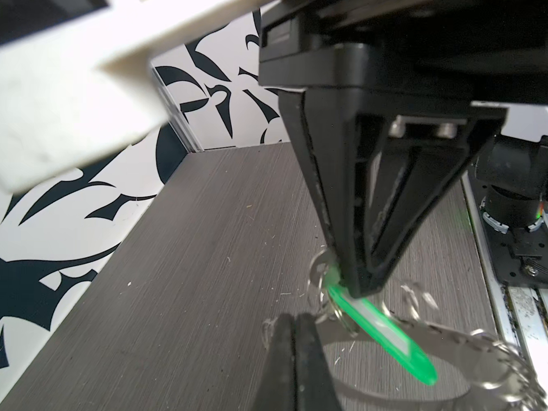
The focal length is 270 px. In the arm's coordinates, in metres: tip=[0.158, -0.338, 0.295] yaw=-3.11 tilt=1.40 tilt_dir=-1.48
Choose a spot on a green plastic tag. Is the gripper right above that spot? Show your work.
Green plastic tag: at (363, 312)
Spot straight below the gripper: (290, 332)
Error right in the image ≈ 0.024 m
Error up in the image ≈ 0.013 m
Image right, in the arm's axes = (cos(yaw), sin(yaw)) = (cos(-3.11), sin(-3.11)) = (-1.000, -0.032)
Image up, in the arm's axes = (-sin(yaw), cos(yaw)) = (0.032, -1.000)
Move = error right * image right + error up * image up = 0.024 * (-1.000, -0.032) + 0.013 * (0.032, -1.000) = (-0.024, -0.014) m
New position = tip + move = (0.158, -0.338) + (-0.024, -0.014) = (0.134, -0.352) m
Length of the move = sqrt((-0.024)^2 + (-0.014)^2) = 0.028 m
Lined up (within 0.02 m)? 0.028 >= 0.02, so no
